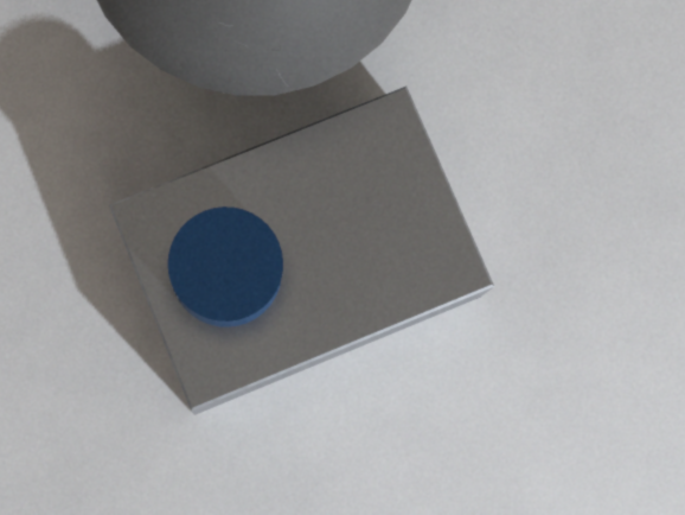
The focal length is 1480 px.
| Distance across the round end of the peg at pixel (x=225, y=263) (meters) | 0.021 m |
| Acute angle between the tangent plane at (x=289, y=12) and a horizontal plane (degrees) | 50° |
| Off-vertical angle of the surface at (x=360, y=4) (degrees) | 27° |
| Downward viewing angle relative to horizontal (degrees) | 81° |
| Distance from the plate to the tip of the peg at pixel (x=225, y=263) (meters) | 0.010 m |
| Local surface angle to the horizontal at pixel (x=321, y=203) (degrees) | 0° |
